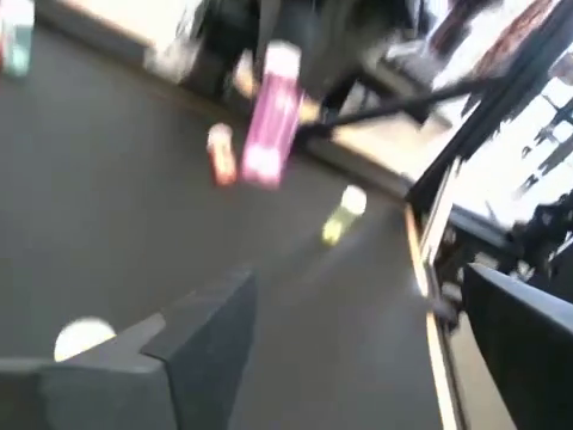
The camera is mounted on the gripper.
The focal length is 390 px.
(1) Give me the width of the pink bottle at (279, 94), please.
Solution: ~0.9 inches
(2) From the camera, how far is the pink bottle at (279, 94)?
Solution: ~7.9 inches
